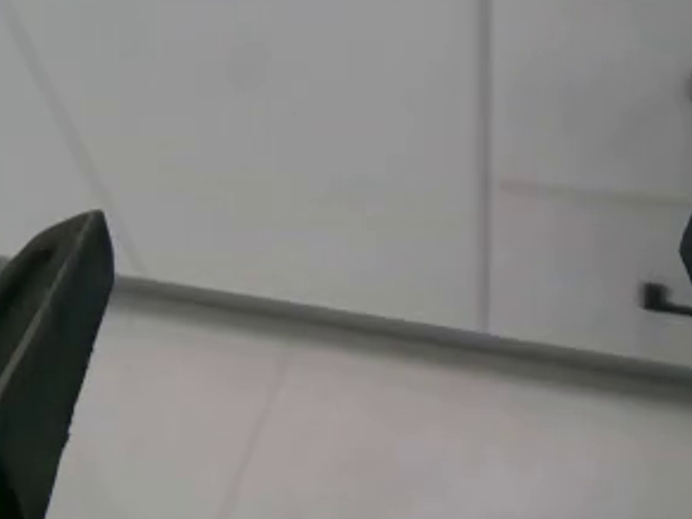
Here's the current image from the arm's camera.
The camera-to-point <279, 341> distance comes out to 95.3 cm.
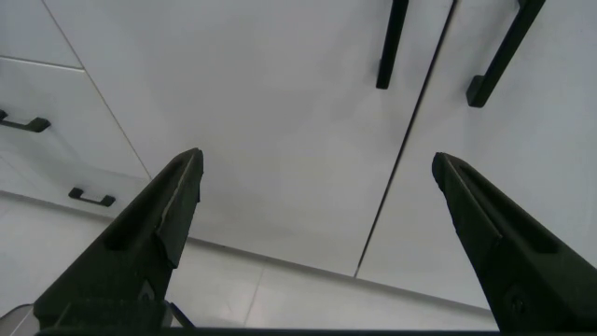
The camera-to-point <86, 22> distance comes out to 35.1 cm.
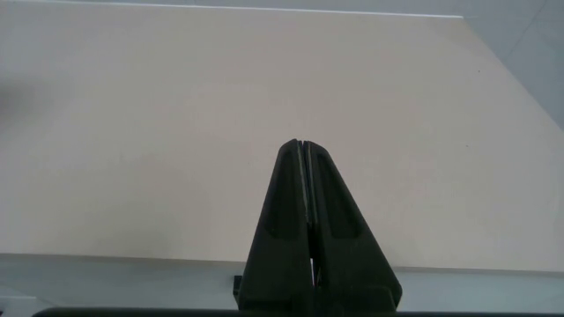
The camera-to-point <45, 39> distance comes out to 56.0 cm.
